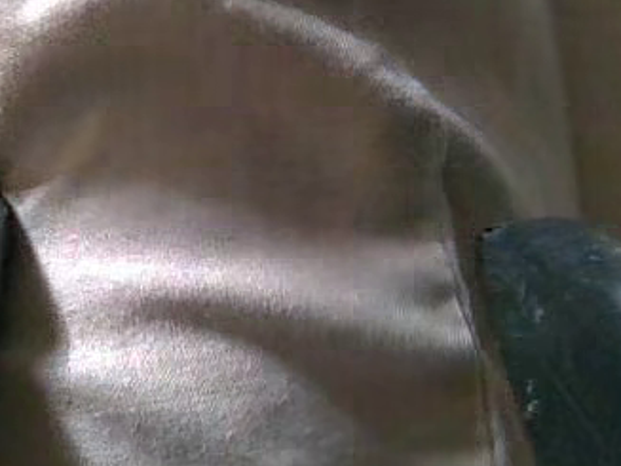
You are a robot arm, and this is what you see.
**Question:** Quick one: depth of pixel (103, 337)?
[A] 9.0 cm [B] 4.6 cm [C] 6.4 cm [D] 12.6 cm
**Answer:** A

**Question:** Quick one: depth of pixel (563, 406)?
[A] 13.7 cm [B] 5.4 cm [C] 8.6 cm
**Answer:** C

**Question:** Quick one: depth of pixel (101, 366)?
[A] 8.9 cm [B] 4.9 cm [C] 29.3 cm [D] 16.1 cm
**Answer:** A

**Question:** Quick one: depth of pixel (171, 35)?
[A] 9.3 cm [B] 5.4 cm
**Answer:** A

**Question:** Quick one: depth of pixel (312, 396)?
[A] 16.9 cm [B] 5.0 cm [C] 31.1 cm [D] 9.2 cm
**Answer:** D

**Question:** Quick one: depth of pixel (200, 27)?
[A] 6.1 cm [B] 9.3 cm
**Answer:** B

